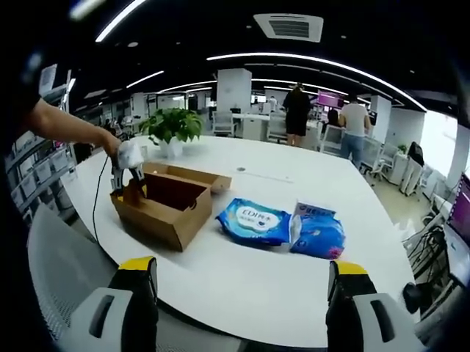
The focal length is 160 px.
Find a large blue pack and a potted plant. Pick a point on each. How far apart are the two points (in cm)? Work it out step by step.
Large blue pack: pixel (248, 221), depth ≈ 37.4 cm
Potted plant: pixel (173, 126), depth ≈ 73.2 cm
Difference across the image ≈ 56.6 cm
Depth difference = 73.2 − 37.4 = 35.8 cm
Straight-line distance = √(difference across the image² + depth difference²) = √(56.6² + 35.8²) = 67.0 cm
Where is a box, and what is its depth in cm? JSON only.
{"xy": [175, 209], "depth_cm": 44.3}
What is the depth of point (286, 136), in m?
3.119
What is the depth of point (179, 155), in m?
0.873
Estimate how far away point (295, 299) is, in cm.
22.8
